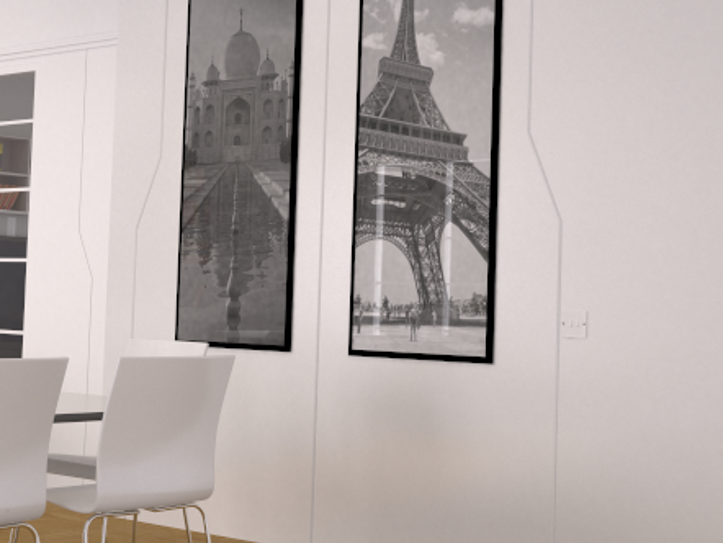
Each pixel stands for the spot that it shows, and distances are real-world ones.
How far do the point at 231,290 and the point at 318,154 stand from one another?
809 millimetres

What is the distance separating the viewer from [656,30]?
5420mm

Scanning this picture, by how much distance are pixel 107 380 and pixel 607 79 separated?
3238 millimetres

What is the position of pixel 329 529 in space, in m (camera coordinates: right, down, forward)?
(-0.14, 1.13, 6.44)

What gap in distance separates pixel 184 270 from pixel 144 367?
105 inches

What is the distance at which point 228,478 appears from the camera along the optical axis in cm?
687

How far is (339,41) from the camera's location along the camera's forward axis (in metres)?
6.51

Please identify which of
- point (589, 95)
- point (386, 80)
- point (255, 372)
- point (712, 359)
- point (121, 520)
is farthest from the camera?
point (121, 520)

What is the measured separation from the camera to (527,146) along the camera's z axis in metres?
5.80

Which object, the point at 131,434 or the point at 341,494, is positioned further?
the point at 341,494

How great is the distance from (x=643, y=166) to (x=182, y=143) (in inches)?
104

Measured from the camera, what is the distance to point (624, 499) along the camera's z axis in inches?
214

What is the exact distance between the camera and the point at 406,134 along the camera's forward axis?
620cm

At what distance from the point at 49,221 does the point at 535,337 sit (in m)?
3.45

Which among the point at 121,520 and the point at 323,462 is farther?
the point at 121,520

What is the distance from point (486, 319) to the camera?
232 inches

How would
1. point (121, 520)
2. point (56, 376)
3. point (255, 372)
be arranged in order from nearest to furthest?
point (56, 376) < point (255, 372) < point (121, 520)

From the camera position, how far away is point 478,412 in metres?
5.91

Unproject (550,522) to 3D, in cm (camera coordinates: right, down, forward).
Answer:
(74, 98, 567)

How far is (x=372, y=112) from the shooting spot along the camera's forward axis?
6336mm

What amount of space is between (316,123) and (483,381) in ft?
4.88

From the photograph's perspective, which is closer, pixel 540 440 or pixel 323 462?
pixel 540 440

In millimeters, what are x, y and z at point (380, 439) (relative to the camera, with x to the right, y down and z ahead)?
(83, 718, 6259)
